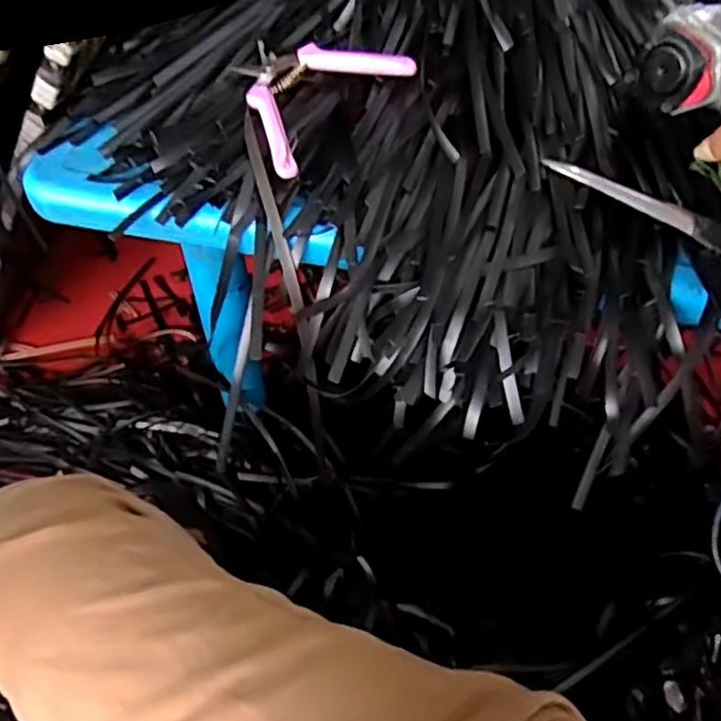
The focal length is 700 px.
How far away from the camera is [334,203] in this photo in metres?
0.525

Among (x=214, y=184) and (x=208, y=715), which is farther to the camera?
(x=214, y=184)

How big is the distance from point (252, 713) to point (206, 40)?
0.533m

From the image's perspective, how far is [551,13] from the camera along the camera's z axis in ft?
1.861

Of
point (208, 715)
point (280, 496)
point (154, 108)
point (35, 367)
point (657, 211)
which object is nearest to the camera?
point (208, 715)

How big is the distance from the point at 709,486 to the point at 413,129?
63.5 centimetres

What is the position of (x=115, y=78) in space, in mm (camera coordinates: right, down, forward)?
(-210, -242, 600)

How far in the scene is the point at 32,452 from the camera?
3.050ft

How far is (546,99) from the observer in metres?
0.557

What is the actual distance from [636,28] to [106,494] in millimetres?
551

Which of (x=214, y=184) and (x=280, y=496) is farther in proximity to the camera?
(x=280, y=496)

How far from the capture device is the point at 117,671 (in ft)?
1.190

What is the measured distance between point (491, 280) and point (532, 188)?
86 mm

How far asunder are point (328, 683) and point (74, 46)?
1.542ft

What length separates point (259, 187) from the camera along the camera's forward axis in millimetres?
533

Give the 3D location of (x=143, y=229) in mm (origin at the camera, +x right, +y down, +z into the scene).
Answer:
(-169, -102, 545)

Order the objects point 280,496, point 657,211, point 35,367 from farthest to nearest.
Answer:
1. point 35,367
2. point 280,496
3. point 657,211

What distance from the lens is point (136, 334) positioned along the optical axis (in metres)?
1.079

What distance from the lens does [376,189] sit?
532mm

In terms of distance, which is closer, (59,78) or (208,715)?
(208,715)

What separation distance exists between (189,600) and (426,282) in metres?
0.256

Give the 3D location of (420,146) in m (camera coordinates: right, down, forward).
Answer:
(0.047, -0.167, 0.545)

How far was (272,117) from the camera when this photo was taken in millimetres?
552
